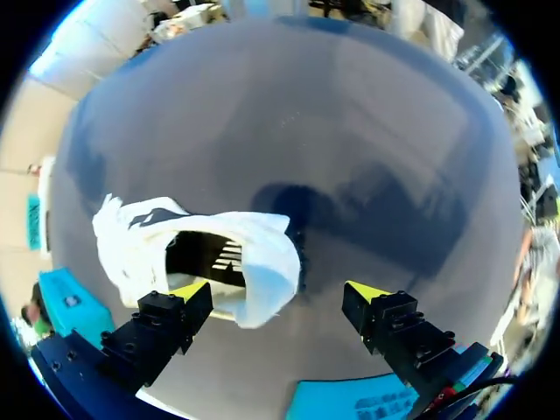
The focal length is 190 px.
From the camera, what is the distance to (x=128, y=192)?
224 mm

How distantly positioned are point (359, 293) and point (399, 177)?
168mm

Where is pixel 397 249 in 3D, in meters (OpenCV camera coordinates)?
(0.141, 0.042, 0.184)

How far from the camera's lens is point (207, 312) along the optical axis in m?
0.094

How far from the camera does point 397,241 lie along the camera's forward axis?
184 mm

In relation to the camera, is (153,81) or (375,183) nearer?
(375,183)

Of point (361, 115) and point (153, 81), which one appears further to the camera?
point (153, 81)

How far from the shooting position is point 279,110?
0.201 meters

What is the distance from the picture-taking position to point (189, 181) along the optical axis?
21.1 cm

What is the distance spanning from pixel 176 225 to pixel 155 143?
7.31 inches

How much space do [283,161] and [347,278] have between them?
0.492ft

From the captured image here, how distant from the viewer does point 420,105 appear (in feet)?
0.593

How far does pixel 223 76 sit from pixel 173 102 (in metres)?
0.089

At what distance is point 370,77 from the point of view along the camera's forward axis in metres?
0.189

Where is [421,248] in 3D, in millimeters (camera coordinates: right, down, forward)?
(180, 44, 180)

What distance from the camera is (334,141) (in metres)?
0.194

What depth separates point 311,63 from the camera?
19.8cm

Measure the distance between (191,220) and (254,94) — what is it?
0.602 ft

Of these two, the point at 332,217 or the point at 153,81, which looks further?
the point at 153,81

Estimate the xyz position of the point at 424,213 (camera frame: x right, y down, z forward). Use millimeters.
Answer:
(185, 0, 180)

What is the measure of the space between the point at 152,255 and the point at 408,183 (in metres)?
0.273
